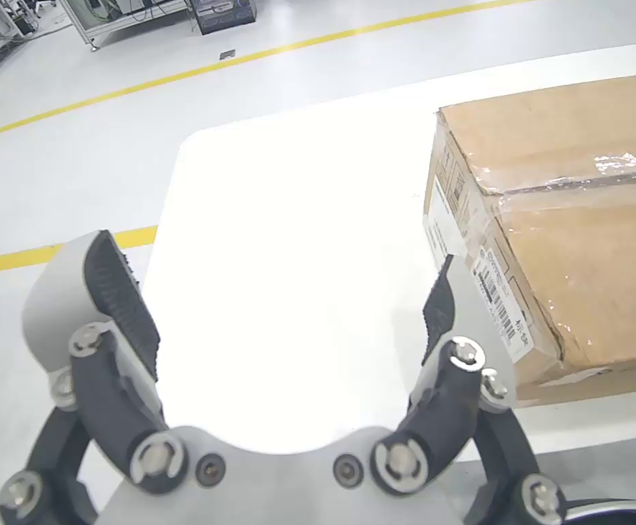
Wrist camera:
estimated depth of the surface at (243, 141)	50 centimetres
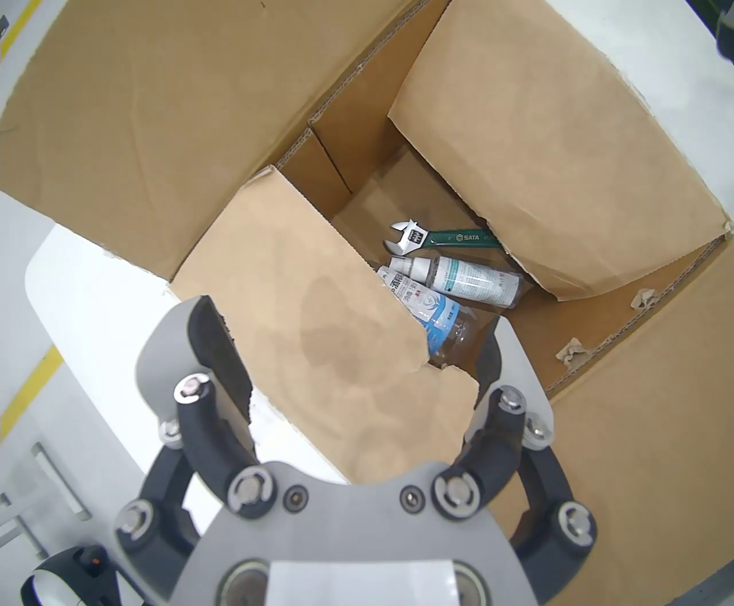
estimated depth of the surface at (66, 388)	124 centimetres
